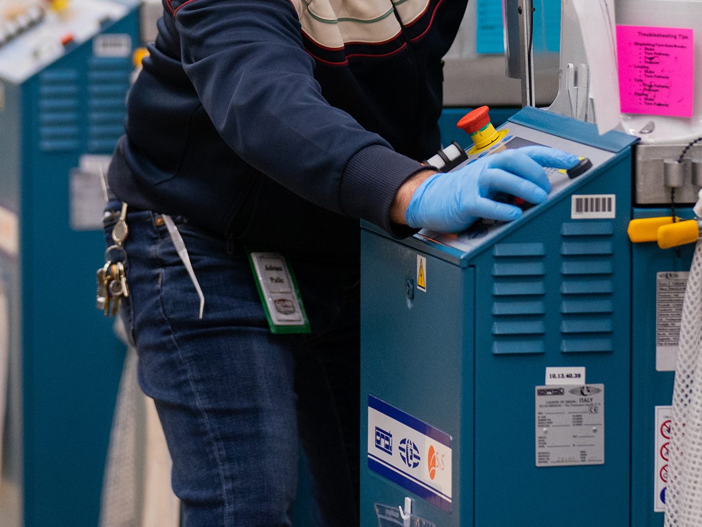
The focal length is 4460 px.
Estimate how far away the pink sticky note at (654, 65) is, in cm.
493.0
